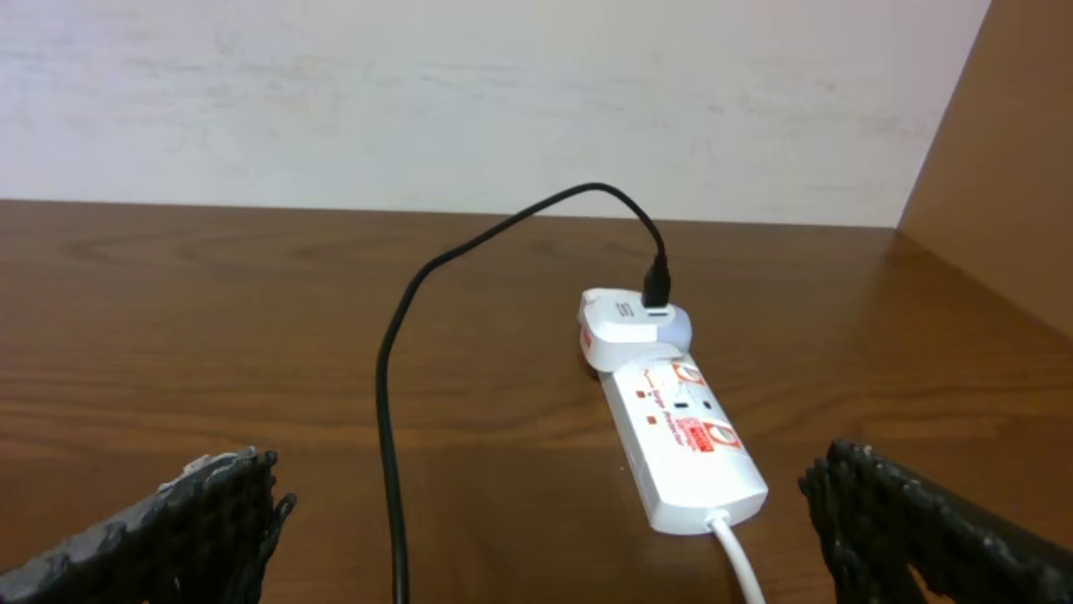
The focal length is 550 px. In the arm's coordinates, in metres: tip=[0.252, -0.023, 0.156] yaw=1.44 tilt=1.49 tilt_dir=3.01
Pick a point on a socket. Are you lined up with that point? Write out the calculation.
Socket: pixel (679, 420)
Where the gripper would land if lowered straight down: below the picture
Offset right in the picture: about 0.089 m
Offset up in the picture: about 0.172 m
Picture right, in the arm's axes = (cos(yaw), sin(yaw)) = (cos(1.44), sin(1.44)) = (0.130, 0.991)
Picture up, in the arm's axes = (-sin(yaw), cos(yaw)) = (-0.991, 0.130)
Move = offset right * picture right + offset up * picture up = 0.089 * (0.130, 0.991) + 0.172 * (-0.991, 0.130) = (-0.159, 0.111) m
Target = tip + move = (0.252, -0.023) + (-0.159, 0.111) = (0.093, 0.088) m
Distance to move = sqrt((-0.159)^2 + 0.111^2) = 0.194 m
Lined up (within 0.02 m)? 0.194 >= 0.02, so no
